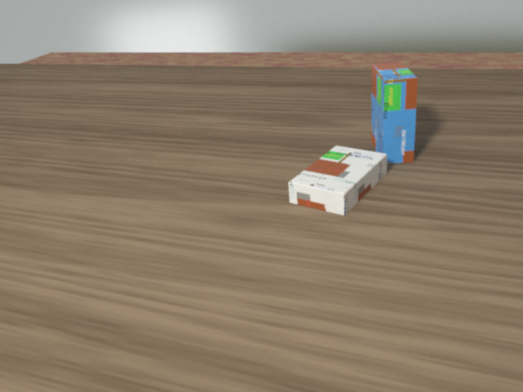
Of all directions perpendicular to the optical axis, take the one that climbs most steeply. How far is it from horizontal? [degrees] 63
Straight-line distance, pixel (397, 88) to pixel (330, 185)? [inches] 4.5
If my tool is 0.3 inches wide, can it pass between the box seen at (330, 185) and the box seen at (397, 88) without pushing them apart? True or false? true
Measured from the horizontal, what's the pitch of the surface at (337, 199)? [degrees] 90
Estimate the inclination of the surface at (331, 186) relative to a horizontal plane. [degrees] 2
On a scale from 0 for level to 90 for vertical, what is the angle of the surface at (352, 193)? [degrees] 89
